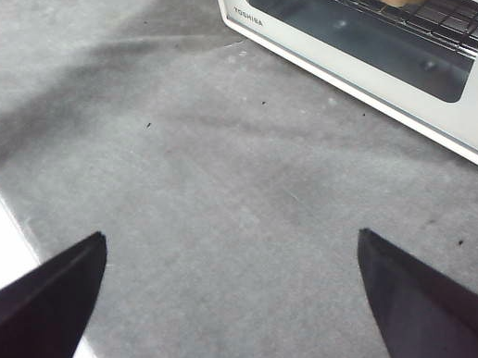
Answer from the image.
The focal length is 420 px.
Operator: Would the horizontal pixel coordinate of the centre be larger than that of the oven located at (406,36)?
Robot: no
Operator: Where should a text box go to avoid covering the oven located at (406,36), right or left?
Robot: left
